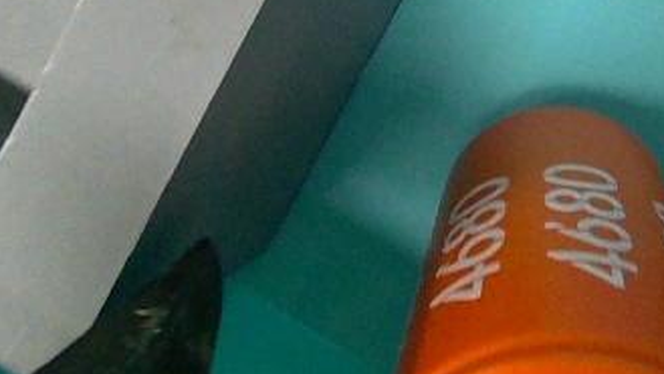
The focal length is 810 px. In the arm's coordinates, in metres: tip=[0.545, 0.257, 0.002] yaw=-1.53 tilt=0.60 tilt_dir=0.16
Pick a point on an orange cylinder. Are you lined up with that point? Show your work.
Orange cylinder: at (580, 362)
Spot straight below the gripper: (512, 261)
Gap right in the picture: about 0.007 m
Gap up in the picture: about -0.006 m
Picture right, in the arm's axes = (cos(yaw), sin(yaw)) = (cos(-1.53), sin(-1.53)) = (0.041, -0.999)
Picture up, in the arm's axes = (-sin(yaw), cos(yaw)) = (0.999, 0.041)
Move = gap right * picture right + gap up * picture up = 0.007 * (0.041, -0.999) + (-0.006) * (0.999, 0.041) = (-0.006, -0.007) m
Target = tip + move = (0.545, 0.257) + (-0.006, -0.007) = (0.539, 0.250) m
Length of the move = sqrt((-0.006)^2 + (-0.007)^2) = 0.009 m
Lined up (within 0.02 m)? 0.009 < 0.02, so yes
